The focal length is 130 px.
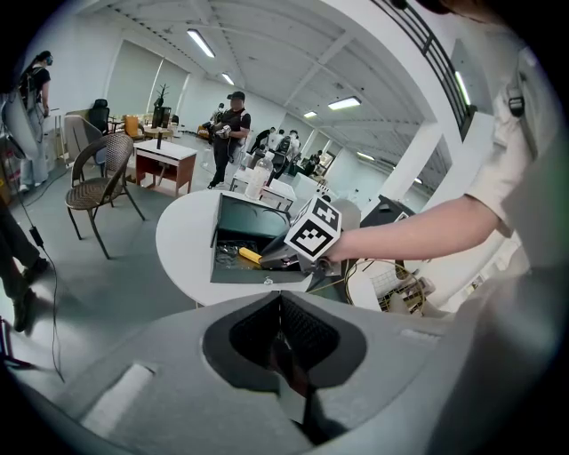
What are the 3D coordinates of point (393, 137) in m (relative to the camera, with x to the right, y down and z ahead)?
(2.899, -2.292, 2.509)

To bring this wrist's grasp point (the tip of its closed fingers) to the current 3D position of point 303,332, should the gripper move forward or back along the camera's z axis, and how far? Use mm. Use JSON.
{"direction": "back", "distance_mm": 32}

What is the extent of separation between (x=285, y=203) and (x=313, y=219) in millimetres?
1299

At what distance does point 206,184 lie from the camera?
2.323 meters

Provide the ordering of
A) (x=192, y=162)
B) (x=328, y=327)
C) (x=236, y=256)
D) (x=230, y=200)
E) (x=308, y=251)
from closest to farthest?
(x=328, y=327)
(x=308, y=251)
(x=236, y=256)
(x=230, y=200)
(x=192, y=162)

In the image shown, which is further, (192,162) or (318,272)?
(192,162)

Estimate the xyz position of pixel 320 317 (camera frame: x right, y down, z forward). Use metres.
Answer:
(0.022, 0.053, 0.066)

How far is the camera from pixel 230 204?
14.20 inches

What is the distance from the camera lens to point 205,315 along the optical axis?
62mm

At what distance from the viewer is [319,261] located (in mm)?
239

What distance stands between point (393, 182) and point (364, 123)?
2814mm

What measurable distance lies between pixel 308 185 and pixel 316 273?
384.3 centimetres

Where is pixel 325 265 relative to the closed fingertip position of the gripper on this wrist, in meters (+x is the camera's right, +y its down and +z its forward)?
(0.079, 0.026, 0.142)

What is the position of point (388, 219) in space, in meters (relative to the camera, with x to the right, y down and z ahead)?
(0.973, -0.048, 1.030)

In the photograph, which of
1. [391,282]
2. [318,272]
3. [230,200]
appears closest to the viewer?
[318,272]

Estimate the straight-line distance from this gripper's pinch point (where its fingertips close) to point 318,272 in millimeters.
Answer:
154

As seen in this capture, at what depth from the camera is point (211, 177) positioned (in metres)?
2.602

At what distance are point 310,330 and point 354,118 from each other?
4788 mm

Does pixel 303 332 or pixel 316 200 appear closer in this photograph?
pixel 303 332

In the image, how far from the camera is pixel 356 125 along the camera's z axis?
3128 millimetres

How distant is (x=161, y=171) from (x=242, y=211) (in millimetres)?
1616

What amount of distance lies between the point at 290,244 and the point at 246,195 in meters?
0.364

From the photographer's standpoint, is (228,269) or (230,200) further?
(230,200)

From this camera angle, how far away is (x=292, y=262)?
263mm

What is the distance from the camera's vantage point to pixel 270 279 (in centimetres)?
29.4

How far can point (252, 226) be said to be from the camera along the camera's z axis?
34.3cm

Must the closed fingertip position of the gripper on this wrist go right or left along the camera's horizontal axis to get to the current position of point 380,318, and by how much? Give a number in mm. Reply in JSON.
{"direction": "right", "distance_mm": 45}
